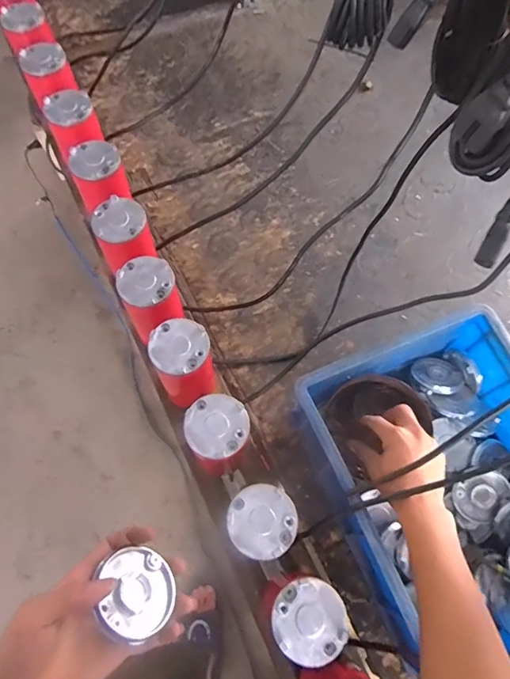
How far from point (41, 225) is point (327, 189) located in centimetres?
134.5

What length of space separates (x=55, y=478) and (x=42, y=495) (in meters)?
0.060

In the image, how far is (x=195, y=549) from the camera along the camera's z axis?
138.0 centimetres

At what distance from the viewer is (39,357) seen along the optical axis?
1.608m

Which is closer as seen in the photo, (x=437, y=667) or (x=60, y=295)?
(x=437, y=667)

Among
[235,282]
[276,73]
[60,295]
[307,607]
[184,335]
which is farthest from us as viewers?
[60,295]

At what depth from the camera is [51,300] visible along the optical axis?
169.3 centimetres

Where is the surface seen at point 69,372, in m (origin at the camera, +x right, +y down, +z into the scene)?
(-0.648, 0.115, 1.592)

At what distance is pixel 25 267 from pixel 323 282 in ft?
4.519

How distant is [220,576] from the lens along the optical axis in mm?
1338

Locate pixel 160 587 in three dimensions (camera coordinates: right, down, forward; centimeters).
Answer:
(-8.5, 22.3, 41.0)

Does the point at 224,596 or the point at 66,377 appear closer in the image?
the point at 224,596

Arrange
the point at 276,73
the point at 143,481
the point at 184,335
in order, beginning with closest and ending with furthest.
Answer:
the point at 184,335, the point at 276,73, the point at 143,481

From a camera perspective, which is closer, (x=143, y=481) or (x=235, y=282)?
(x=235, y=282)

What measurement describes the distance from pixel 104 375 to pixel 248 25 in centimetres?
112.6

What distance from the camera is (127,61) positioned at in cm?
105.7

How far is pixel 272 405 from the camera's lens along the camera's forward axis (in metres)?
0.732

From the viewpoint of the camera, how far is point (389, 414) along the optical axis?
0.590 m

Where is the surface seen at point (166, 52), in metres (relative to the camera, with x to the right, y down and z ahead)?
(-0.204, -0.664, 1.056)

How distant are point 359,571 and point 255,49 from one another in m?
1.105

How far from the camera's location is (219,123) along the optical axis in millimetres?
975

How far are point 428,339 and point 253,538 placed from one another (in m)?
0.359

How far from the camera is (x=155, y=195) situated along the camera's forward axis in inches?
34.70
